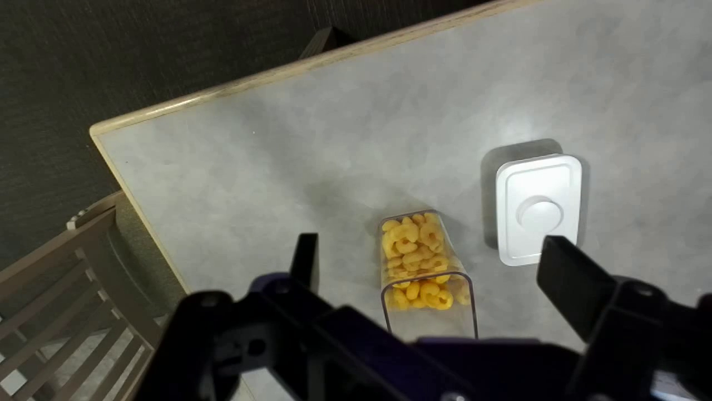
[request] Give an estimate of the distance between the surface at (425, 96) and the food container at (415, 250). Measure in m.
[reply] About 0.205 m apart.
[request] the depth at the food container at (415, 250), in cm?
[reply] I'd say 56.0 cm.
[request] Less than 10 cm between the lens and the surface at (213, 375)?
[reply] yep
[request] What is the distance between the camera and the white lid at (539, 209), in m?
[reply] 0.554 m from the camera.
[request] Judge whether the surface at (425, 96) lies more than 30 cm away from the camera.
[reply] yep
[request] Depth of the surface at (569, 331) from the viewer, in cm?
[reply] 69.3 cm.
